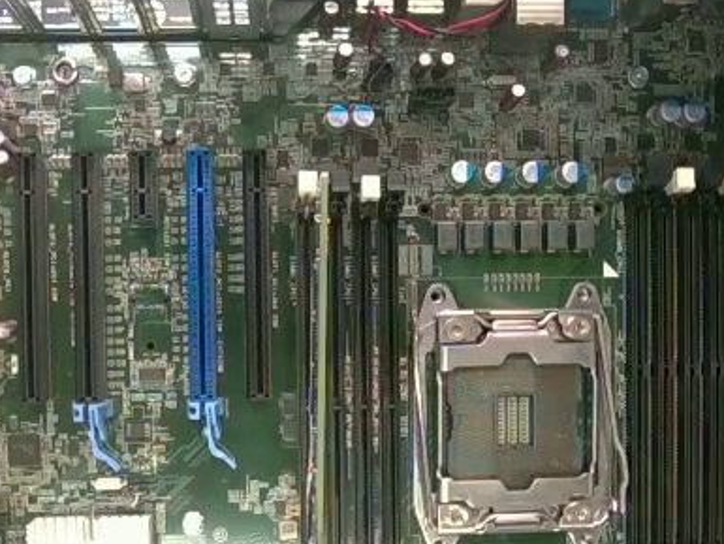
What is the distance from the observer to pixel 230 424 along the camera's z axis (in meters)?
0.27

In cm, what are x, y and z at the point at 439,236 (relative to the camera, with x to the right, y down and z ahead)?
(2.8, -1.3, 28.1)

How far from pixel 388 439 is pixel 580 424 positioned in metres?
0.07

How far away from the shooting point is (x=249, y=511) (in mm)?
267

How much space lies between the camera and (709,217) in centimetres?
29.4

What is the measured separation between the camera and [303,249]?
27.5cm

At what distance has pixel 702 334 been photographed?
11.61 inches

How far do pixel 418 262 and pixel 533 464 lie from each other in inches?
3.42

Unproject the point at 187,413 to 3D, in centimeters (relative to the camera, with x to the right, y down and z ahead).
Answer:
(-6.5, 5.2, 26.6)

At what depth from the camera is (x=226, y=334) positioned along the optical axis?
0.27 meters

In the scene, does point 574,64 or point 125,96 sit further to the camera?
point 574,64

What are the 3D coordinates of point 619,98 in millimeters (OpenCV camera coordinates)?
(97, -65, 299)

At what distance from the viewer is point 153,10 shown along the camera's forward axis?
0.831ft

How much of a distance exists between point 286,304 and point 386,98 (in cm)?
8.5

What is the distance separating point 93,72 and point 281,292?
0.11m

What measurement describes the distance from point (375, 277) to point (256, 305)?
0.148 ft

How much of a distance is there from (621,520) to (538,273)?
0.327 ft

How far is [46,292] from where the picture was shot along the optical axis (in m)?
0.26

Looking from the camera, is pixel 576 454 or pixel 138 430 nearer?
pixel 138 430

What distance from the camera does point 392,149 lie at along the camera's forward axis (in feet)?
0.93
